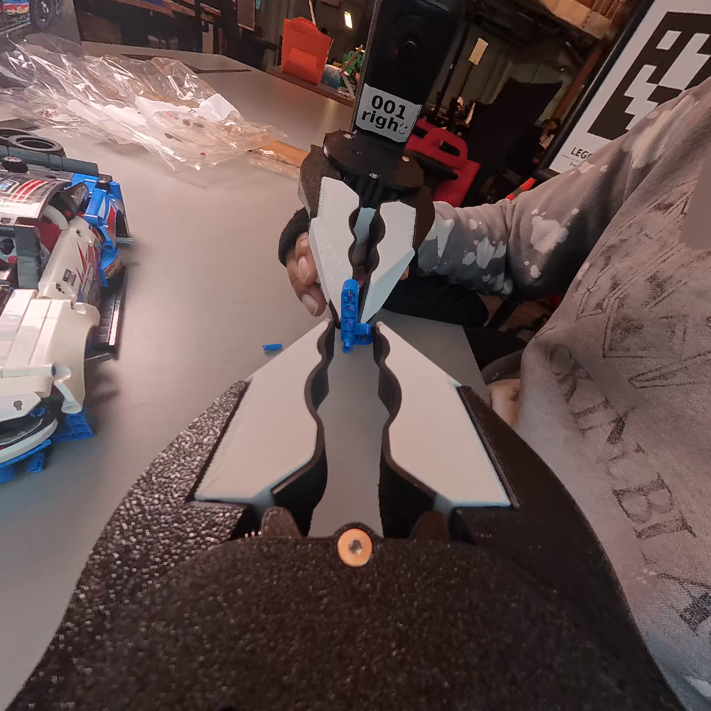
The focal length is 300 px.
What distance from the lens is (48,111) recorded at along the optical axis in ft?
1.31

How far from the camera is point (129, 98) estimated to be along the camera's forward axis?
0.44m

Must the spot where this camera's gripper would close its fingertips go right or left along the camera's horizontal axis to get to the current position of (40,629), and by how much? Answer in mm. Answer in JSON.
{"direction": "left", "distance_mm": 121}

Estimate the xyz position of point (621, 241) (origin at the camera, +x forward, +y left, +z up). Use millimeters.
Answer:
(230, -206, 88)

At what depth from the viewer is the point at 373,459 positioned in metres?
0.21

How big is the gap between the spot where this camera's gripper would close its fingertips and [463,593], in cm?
11.9

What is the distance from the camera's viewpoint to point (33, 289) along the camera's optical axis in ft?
0.55

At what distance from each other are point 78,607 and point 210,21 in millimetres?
5039

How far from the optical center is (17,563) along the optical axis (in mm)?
125

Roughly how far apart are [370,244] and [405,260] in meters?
0.05

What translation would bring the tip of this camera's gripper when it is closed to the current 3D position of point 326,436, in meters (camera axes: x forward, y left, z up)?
(0.057, 0.020, -0.071)

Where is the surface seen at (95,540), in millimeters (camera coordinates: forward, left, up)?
(137, 119, -85)

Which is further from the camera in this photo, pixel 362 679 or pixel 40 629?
pixel 40 629

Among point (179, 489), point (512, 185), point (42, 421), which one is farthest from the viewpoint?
point (512, 185)

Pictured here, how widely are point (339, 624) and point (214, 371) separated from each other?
205 mm

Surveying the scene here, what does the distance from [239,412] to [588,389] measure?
23.2 centimetres

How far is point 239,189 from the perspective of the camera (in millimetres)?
458

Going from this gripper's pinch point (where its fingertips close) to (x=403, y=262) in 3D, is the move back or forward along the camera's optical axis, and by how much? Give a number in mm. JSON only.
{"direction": "forward", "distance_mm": 19}

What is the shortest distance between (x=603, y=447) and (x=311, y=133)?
944 mm

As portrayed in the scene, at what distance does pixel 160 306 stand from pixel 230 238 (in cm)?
14.6

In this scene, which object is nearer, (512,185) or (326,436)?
(326,436)

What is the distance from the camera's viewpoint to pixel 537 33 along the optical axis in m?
4.62

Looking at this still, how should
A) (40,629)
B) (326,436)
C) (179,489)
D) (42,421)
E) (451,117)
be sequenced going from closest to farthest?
(179,489) → (40,629) → (42,421) → (326,436) → (451,117)

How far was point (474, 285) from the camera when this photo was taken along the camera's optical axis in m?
0.39

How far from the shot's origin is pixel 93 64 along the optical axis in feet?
1.40

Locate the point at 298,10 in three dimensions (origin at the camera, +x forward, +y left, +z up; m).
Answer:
(4.414, 0.841, 5.104)

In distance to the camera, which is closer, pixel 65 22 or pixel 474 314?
pixel 474 314
